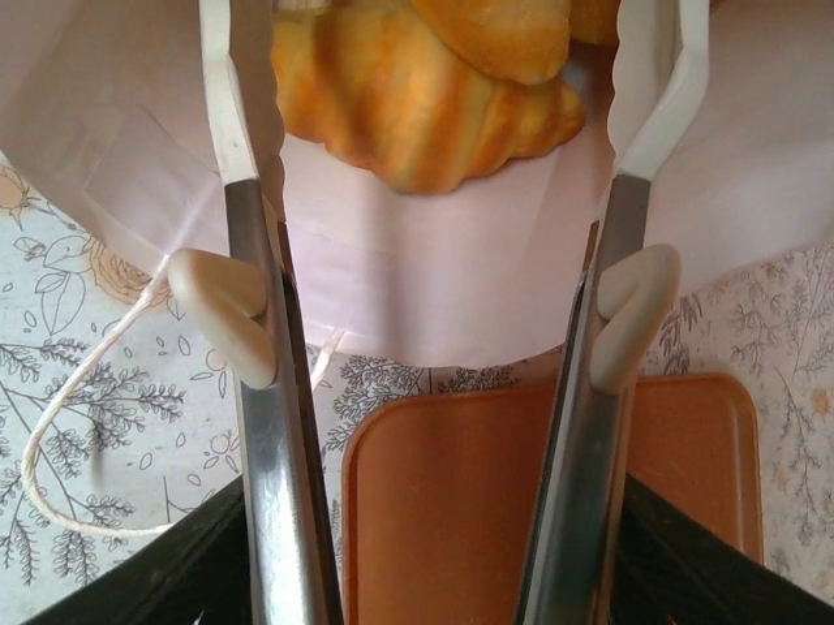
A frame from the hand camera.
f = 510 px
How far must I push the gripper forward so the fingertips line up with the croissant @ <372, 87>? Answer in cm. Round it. approx. 12 cm
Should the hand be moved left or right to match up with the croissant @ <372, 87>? left
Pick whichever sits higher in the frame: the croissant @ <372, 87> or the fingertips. the croissant @ <372, 87>
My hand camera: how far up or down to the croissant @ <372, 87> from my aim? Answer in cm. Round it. up 6 cm
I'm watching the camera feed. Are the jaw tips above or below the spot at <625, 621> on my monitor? above
